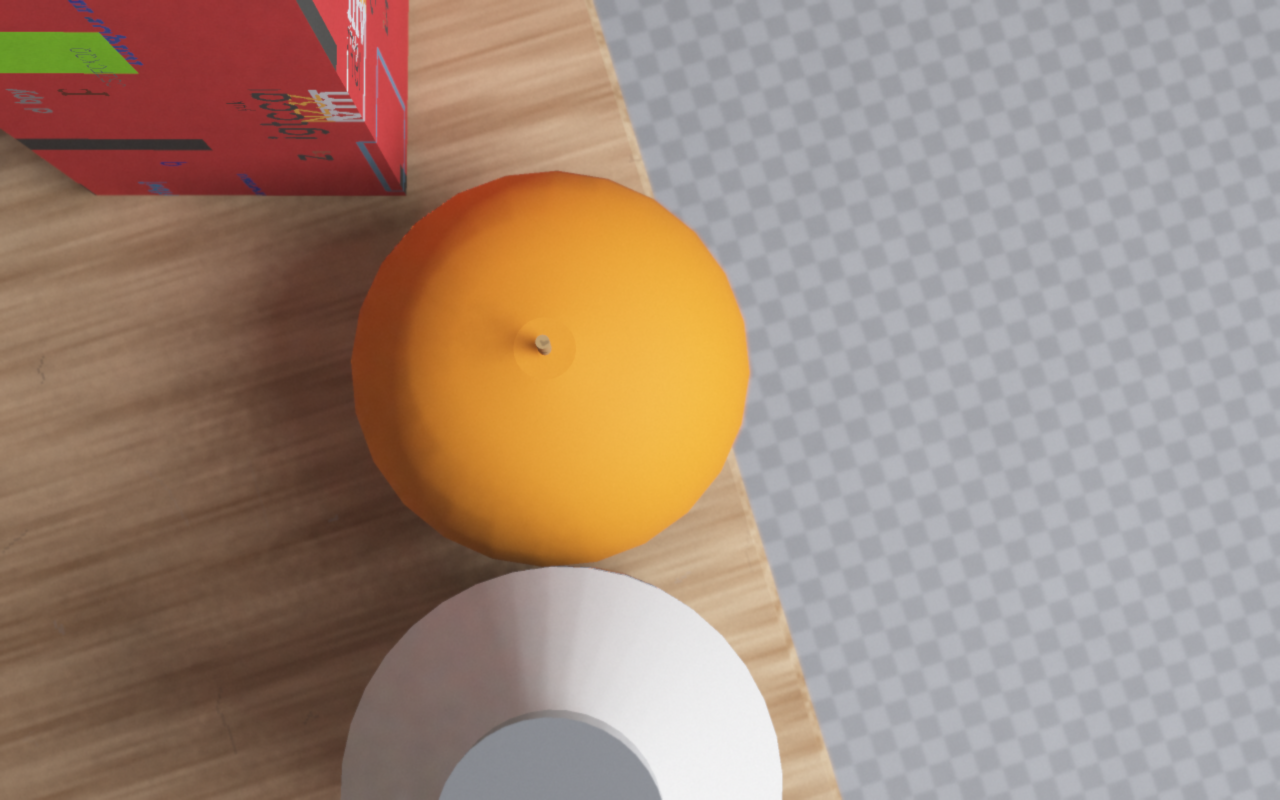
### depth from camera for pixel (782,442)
about 121.7 cm

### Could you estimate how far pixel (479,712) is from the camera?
about 26.2 cm

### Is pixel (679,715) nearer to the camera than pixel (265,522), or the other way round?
pixel (679,715)

